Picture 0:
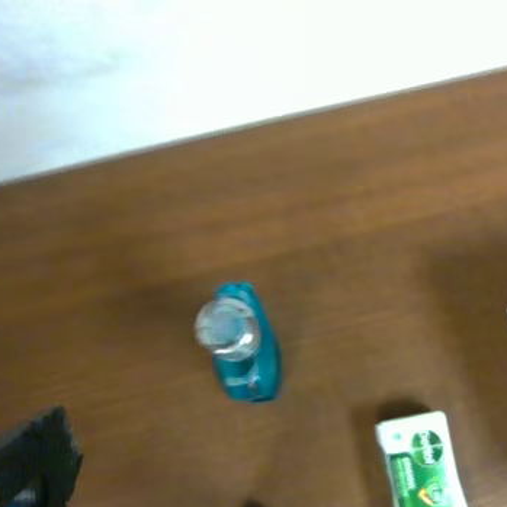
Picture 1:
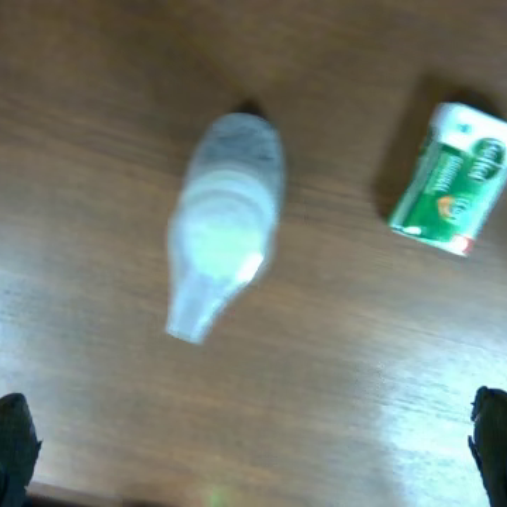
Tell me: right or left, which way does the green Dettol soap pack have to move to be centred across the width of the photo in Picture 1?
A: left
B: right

A: left

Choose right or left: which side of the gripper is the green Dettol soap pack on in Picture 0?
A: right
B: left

A: right

